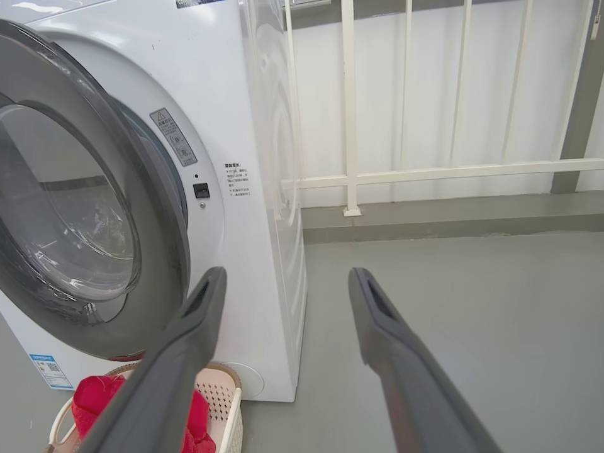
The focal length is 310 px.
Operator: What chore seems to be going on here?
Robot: Doing laundry
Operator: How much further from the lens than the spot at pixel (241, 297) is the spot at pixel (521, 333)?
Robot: about 0.233 m
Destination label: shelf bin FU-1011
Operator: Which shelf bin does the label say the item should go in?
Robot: Bin FU-1011
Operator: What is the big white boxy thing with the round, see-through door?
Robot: It is a front-loading washing machine.
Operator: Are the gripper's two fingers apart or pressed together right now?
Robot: Apart, so it's open
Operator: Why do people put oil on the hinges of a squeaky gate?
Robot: Oil reduces the friction between the moving parts, so they turn smoothly and quietly.
